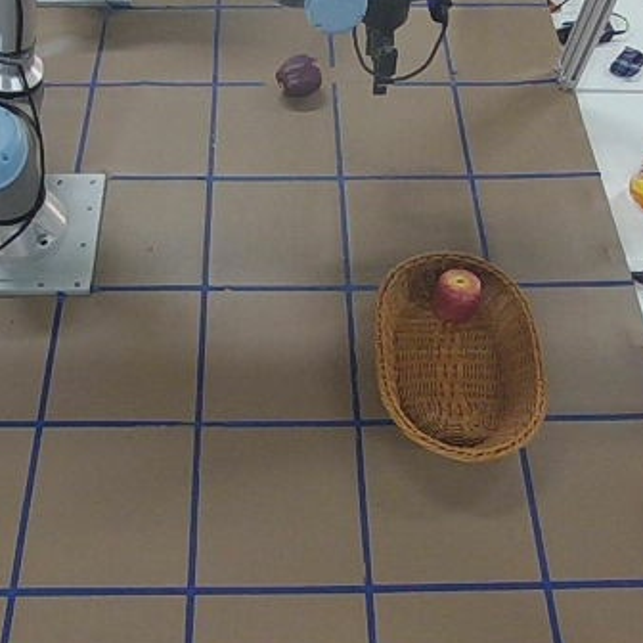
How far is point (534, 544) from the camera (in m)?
0.972
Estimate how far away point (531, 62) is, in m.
1.444
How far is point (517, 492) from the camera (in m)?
1.005
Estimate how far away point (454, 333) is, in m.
1.117
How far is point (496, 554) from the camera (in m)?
0.965
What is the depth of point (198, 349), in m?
1.124
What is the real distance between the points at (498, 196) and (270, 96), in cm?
48.4
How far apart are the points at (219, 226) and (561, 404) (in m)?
0.632
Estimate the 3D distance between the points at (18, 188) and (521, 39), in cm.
107.1
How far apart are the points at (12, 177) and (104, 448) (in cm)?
42.6
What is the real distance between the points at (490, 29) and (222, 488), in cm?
112.6
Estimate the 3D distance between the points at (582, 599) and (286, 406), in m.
0.478
